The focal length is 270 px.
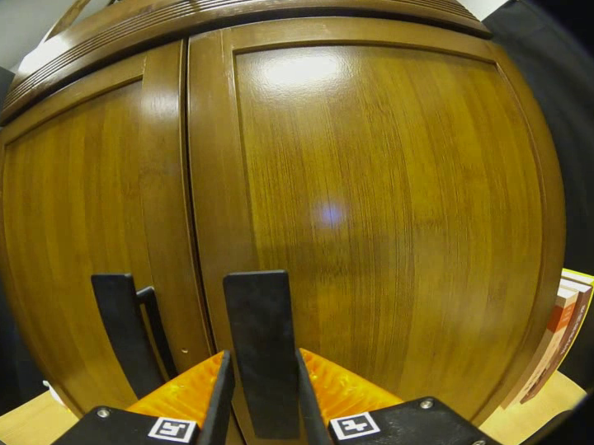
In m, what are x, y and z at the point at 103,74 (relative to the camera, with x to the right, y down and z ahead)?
(-0.167, -0.157, 0.152)

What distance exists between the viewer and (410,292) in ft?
0.553

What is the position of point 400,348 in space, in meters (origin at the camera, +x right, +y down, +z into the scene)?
(0.084, 0.108, 0.171)

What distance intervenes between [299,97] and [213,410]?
0.206m

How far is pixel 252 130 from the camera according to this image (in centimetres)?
16.0

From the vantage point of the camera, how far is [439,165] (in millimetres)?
164

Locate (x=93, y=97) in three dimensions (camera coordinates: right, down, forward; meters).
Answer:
(-0.174, -0.130, 0.155)

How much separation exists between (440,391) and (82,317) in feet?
1.156

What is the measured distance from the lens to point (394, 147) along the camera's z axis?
0.163 m

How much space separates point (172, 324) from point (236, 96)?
0.611 feet

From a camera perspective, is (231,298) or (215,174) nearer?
(231,298)

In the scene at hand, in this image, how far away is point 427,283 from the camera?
0.169 meters

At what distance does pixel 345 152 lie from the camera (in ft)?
0.533

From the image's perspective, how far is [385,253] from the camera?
0.167 m

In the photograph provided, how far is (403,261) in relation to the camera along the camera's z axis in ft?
0.549

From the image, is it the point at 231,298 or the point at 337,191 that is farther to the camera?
the point at 337,191

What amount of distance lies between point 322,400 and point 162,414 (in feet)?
0.225

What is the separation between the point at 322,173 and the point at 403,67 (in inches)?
4.85

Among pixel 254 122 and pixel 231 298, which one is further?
pixel 254 122

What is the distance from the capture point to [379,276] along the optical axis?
0.549 feet

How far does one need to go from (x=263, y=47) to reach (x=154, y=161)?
0.414 ft
